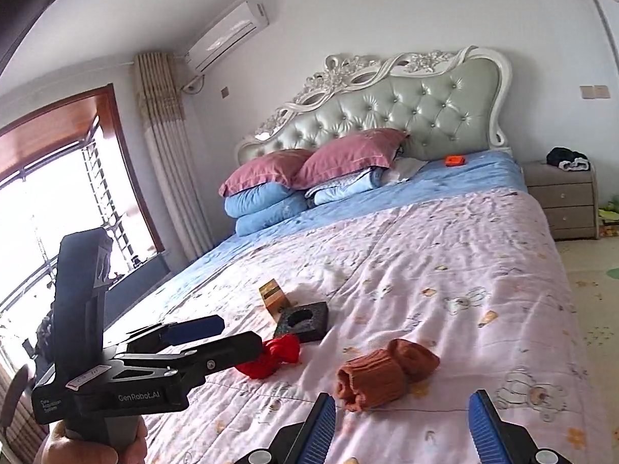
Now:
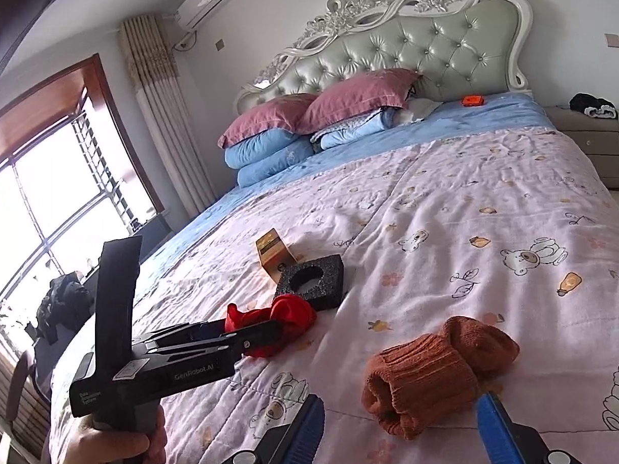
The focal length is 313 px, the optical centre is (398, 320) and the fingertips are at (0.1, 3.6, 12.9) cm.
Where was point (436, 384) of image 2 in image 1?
[377, 374]
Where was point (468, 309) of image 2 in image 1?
[412, 338]
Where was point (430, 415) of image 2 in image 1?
[374, 394]
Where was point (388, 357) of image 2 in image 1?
[351, 362]
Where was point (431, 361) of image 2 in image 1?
[376, 362]
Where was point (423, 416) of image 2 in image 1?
[369, 394]
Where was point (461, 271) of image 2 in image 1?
[412, 314]
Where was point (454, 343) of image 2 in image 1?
[392, 353]
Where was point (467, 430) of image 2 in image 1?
[401, 411]
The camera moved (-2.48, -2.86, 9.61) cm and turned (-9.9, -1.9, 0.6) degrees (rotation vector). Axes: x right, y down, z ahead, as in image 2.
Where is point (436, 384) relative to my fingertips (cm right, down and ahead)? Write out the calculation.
Match in image 1: (377, 374)
Lens distortion: small
With the camera's turn undone = (377, 374) rotated by (9.9, 1.9, -0.6) degrees = (388, 320)
Shift in y = 320 − 384 = -64 px
Pixels from centre = 320 − 320 = 0 px
Depth = (focal length × move down − pixels from centre × move ahead) ÷ shift = (313 × (-2.86) − 0 × 9.61) ÷ (-64) = (-895.18 − 0) ÷ (-64) = -895.18 ÷ (-64) = 14.0 cm
Right of the camera = (x − centre x) × depth ÷ focal length = (436 − 398) × 14.0 ÷ 313 = 1.7 cm
Down from the camera = (y − centre y) × depth ÷ focal length = (384 − 320) × 14.0 ÷ 313 = 2.9 cm
Offset = (right, down, depth) − fingertips = (1.7, 2.9, 14.0) − (0.1, 3.6, 12.9) = (1.6, -0.7, 1.1) cm
Is that point where the fingertips would close? maybe
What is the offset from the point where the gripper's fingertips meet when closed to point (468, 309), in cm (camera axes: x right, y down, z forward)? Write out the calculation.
Match in image 1: (412, 338)
Lens distortion: small
With the camera's turn undone = (412, 338) rotated by (9.9, 1.9, -0.6) degrees = (422, 284)
Shift in x = 422 − 468 = -46 px
Pixels from centre = 422 − 398 = 24 px
Depth = (focal length × move right − pixels from centre × move ahead) ÷ shift = (313 × (-2.48) − 24 × 9.61) ÷ (-46) = (-776.24 − 230.64) ÷ (-46) = -1006.88 ÷ (-46) = 21.9 cm
Right of the camera ≈ 5.1 cm
Down from the camera ≈ -0.8 cm
Offset = (right, down, depth) − fingertips = (5.1, -0.8, 21.9) − (0.1, 3.6, 12.9) = (5.0, -4.4, 9.0) cm
Is that point where the fingertips would close? no
